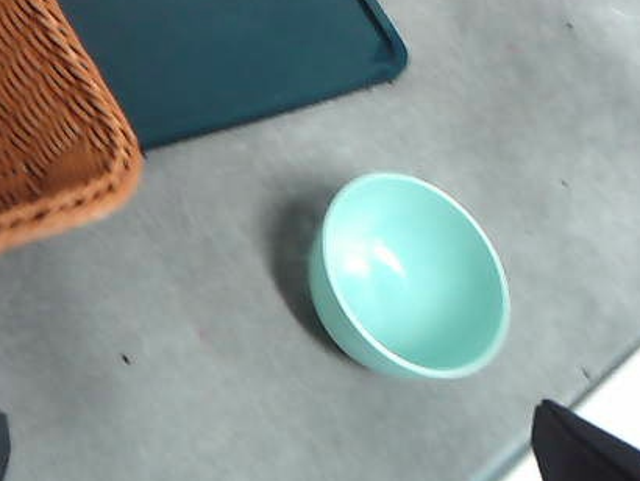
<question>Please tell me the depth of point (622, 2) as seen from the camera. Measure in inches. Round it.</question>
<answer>about 30 inches</answer>
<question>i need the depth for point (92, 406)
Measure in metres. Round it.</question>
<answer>about 0.33 metres</answer>
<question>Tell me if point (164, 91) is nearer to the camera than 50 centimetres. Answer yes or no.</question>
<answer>yes</answer>
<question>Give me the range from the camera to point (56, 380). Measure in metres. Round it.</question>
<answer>about 0.33 metres</answer>
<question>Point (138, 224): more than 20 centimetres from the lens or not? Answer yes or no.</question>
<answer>yes</answer>
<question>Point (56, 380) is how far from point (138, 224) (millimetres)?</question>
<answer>about 97 millimetres</answer>
